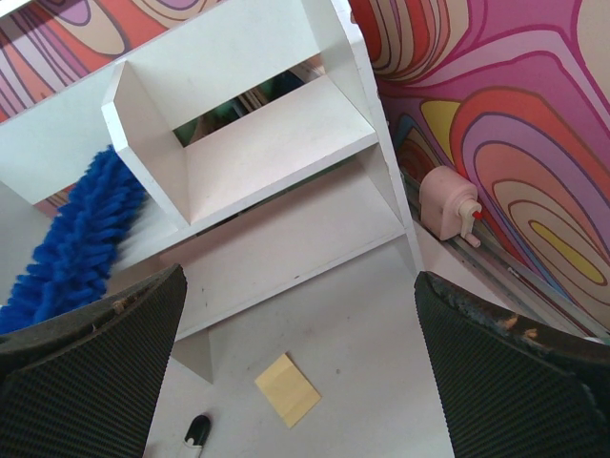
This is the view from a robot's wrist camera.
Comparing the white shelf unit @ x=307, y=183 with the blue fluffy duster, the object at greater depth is the white shelf unit.
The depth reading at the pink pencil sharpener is 0.489 m.
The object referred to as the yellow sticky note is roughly 0.074 m long.
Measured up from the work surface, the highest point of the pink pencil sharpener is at 0.070 m.
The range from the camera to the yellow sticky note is 0.460 m.
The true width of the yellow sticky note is 0.051 m.
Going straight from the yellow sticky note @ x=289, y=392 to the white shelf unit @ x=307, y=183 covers 0.268 m.
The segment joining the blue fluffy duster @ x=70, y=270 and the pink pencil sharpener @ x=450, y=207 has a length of 0.426 m.
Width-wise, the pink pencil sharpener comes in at 0.084 m.
